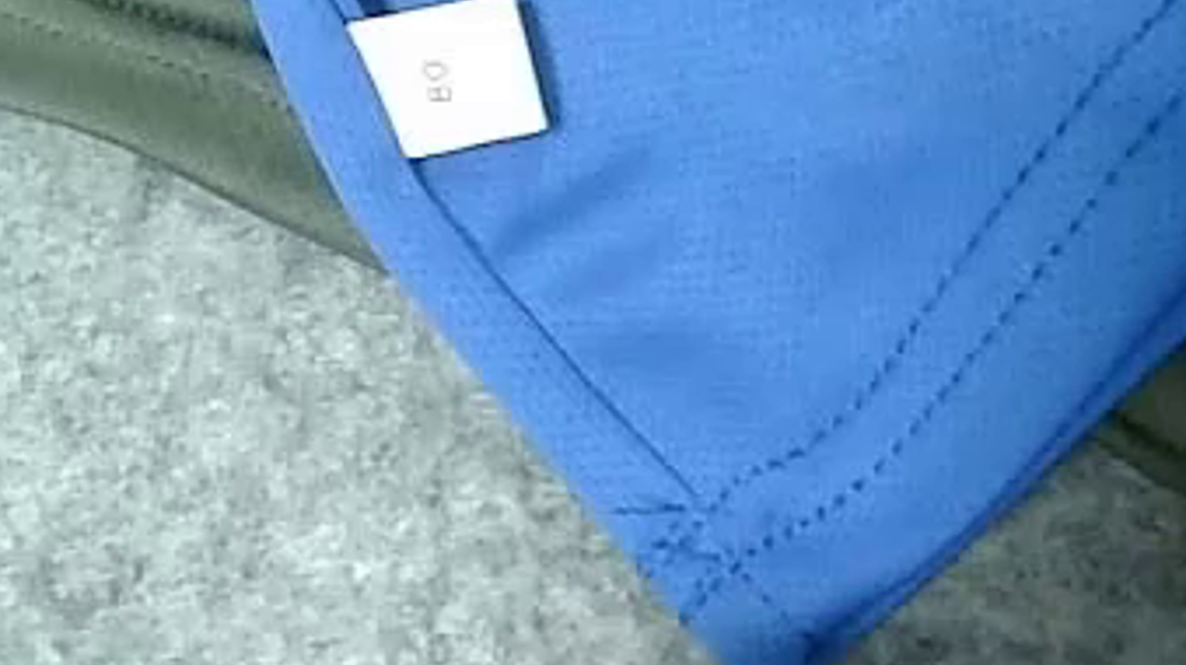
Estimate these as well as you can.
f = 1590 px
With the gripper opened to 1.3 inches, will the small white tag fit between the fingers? yes
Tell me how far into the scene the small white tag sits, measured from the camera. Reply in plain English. Estimated at 5.6 inches.
